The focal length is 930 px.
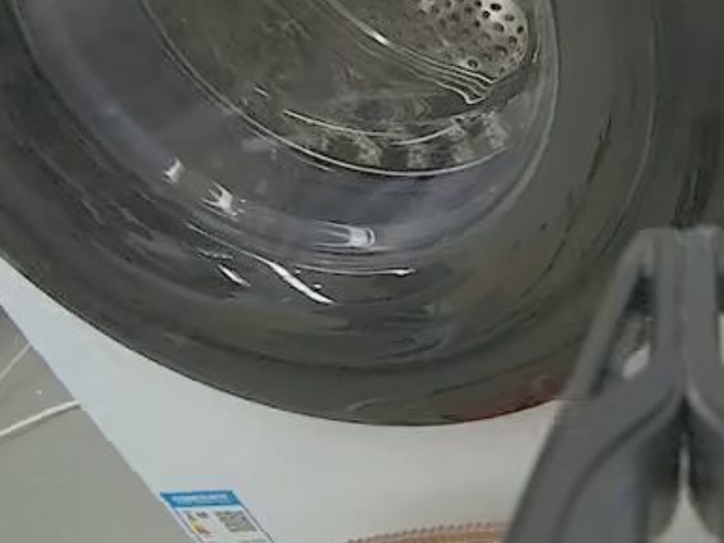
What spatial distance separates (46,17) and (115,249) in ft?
0.448

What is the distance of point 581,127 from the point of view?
1.455 feet

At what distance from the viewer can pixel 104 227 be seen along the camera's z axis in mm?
620

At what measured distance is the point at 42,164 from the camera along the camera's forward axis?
0.609 m

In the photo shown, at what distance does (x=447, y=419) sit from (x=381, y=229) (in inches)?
4.86

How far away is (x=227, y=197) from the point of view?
63.3 cm

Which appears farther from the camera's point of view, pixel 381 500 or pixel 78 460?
pixel 78 460

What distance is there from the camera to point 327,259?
1.992ft

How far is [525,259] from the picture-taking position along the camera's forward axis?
19.90 inches

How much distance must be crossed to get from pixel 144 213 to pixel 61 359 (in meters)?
0.183

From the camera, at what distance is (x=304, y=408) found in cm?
63.1

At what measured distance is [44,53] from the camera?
0.595 meters

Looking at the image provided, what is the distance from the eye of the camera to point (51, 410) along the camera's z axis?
4.462 ft

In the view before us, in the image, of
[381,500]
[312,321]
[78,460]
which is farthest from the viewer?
[78,460]

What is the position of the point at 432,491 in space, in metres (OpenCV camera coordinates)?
(0.051, 0.159, 0.707)

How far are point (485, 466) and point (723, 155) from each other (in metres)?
0.339

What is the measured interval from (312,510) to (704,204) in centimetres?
45.3

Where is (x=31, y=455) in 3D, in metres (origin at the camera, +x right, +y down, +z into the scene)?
(-0.375, 0.215, 1.297)

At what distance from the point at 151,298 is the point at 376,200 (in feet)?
0.472

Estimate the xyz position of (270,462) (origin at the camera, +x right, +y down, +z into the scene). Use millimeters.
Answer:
(-62, 139, 750)

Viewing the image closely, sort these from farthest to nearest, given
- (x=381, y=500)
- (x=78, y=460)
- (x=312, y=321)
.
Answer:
1. (x=78, y=460)
2. (x=381, y=500)
3. (x=312, y=321)
